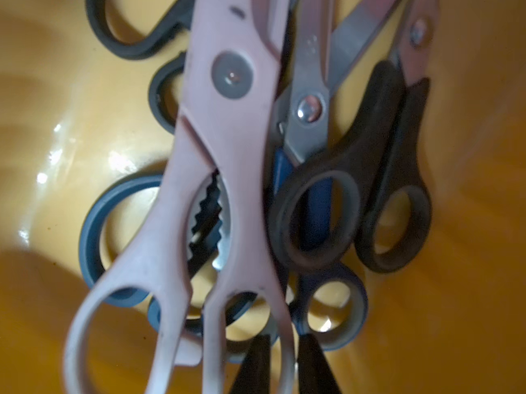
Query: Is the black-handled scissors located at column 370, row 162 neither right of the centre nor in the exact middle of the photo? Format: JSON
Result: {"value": "no"}
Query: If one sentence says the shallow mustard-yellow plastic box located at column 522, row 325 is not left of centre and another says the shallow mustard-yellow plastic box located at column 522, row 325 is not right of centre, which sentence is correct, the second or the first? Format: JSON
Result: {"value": "the first"}
